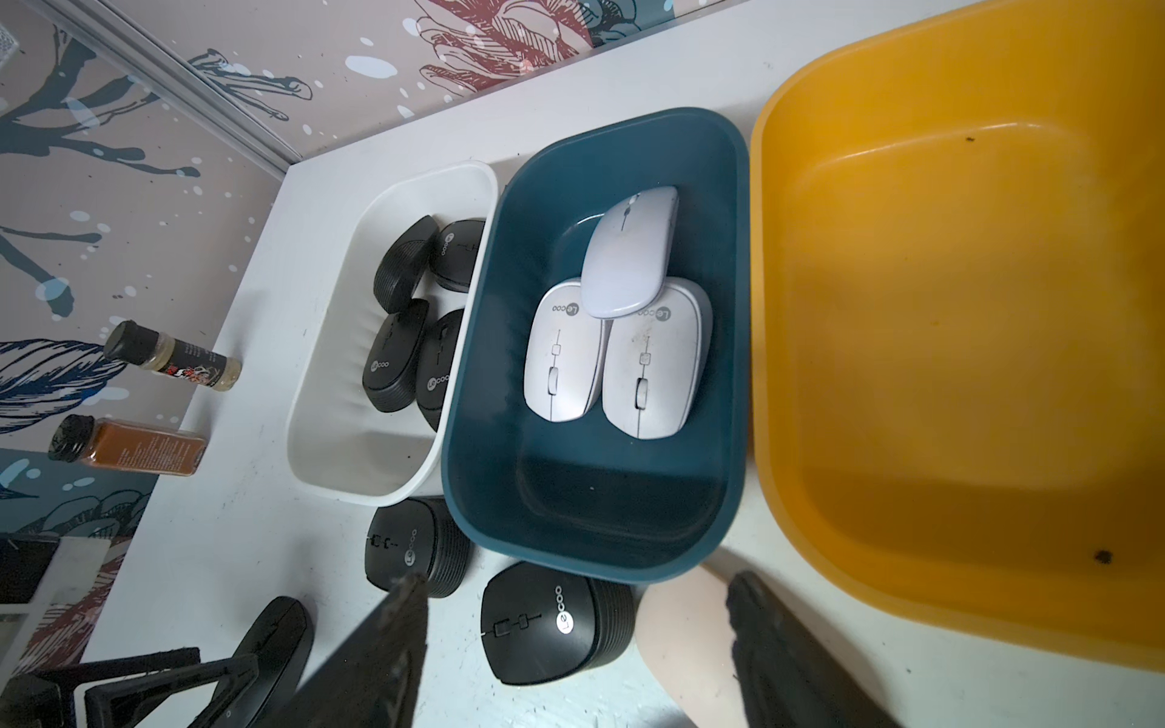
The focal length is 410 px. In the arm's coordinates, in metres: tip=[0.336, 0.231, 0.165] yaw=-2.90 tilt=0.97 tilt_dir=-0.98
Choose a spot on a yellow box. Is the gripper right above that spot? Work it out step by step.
Yellow box: pixel (945, 315)
Spot straight below the gripper: (676, 577)
Offset right in the picture ≈ 0.134 m
Offset up in the picture ≈ 0.113 m
Picture right, in the arm's axes = (cos(yaw), sin(yaw)) = (cos(-2.90), sin(-2.90)) = (-0.971, -0.239)
Picture up, in the arm's axes = (-sin(yaw), cos(yaw)) = (0.239, -0.971)
Move = offset right × picture right + offset up × picture up = 0.134 × (-0.971, -0.239) + 0.113 × (0.239, -0.971) = (-0.103, -0.142) m
New position = tip + move = (0.336, 0.231) + (-0.103, -0.142) = (0.233, 0.089) m
Length of the move = √((-0.103)² + (-0.142)²) = 0.175 m
Lined up (within 0.02 m)? 0.175 ≥ 0.02, so no
